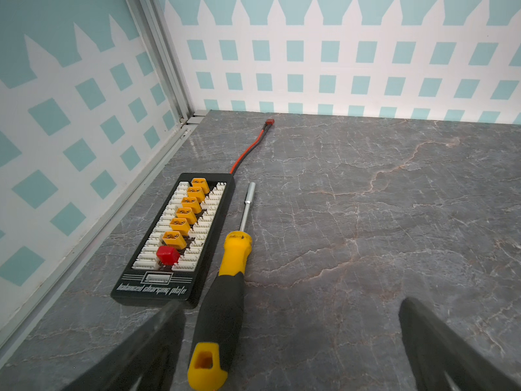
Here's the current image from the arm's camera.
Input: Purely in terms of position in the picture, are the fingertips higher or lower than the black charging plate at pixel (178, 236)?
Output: lower
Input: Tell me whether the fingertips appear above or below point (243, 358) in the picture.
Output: above
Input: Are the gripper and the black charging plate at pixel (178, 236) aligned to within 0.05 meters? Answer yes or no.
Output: no
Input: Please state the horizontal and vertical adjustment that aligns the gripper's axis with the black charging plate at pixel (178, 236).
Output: 10.5 centimeters to the left / 4.0 centimeters down
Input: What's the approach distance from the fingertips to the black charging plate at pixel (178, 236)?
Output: 10.1 centimeters
